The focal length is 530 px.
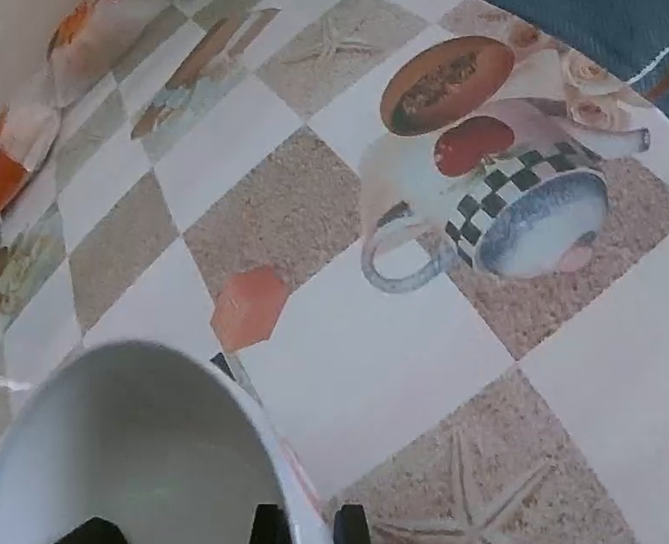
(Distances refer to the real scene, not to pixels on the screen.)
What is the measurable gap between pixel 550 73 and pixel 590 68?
14 mm

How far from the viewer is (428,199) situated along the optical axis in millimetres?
160

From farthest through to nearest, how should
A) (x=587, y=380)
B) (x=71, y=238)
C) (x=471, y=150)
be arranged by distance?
(x=71, y=238)
(x=471, y=150)
(x=587, y=380)

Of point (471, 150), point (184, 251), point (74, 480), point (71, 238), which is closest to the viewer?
point (74, 480)

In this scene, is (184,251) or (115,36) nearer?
(184,251)

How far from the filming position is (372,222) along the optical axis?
0.166 m

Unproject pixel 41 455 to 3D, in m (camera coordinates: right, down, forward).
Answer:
(-0.089, 0.052, 0.134)

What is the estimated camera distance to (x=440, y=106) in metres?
0.174

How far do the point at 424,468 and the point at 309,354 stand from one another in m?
0.050

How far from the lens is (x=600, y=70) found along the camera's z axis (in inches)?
5.96

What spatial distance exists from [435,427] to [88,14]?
381mm

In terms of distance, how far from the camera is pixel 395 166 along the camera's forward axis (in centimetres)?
17.2

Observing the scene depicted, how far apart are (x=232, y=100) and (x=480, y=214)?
0.463ft

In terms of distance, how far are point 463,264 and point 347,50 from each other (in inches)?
4.70

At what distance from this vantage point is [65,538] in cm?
11.7

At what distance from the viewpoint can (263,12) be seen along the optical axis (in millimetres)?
269

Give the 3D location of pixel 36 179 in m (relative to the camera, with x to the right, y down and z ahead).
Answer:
(-0.209, -0.076, 0.332)

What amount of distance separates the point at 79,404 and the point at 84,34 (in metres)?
0.313

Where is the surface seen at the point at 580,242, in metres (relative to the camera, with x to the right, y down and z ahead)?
(0.066, -0.010, 0.131)

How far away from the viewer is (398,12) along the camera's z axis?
8.27 inches

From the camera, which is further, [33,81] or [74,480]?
[33,81]

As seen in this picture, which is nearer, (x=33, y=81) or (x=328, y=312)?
(x=328, y=312)

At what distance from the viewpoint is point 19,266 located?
0.286 meters
